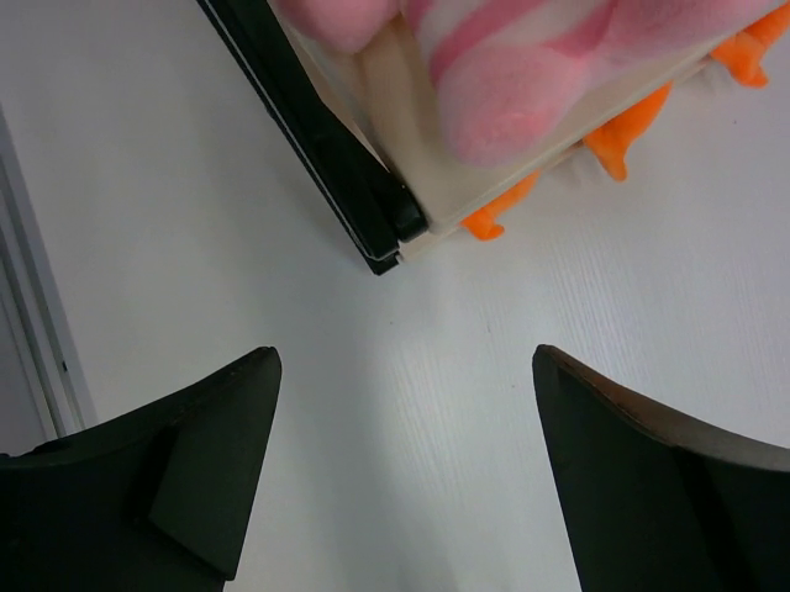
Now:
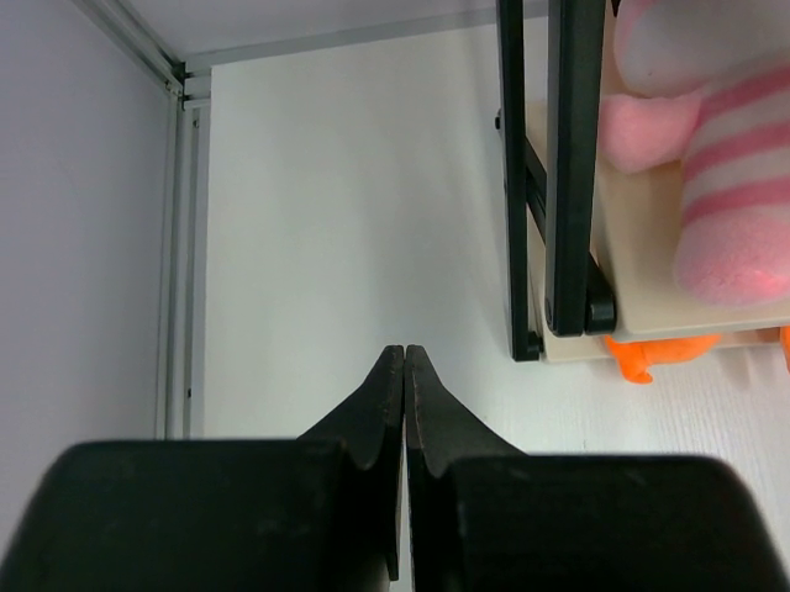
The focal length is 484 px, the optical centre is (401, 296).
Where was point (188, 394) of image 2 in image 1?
[63, 367]
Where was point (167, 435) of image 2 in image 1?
[52, 417]
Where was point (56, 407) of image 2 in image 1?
out of view
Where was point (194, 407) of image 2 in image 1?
[74, 380]
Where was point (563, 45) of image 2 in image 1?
moved
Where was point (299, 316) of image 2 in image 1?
[168, 259]
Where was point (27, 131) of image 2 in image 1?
out of view
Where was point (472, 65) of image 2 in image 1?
out of view
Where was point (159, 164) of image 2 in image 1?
out of view
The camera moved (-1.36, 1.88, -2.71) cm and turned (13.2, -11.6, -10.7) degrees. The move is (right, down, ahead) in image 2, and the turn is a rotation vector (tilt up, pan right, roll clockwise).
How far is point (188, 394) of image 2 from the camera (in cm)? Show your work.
In image 1: (63, 367)
Lens distortion: small
Corrected for the turn = (63, 367) rotated by (-13.2, 11.6, 10.7) degrees = (165, 419)
Shift in y = 419 - 394 = 25 px
Pixels from centre = 419 - 296 = 123 px
Depth = (focal length × move down - pixels from centre × move ahead) / shift = (484 × 1.88 - 123 × (-2.71)) / 25 = (909.92 - (-333.33)) / 25 = 1243.25 / 25 = 49.7 cm
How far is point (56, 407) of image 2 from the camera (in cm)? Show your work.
In image 1: out of view, so can't triangulate
Depth ≈ 39.4 cm
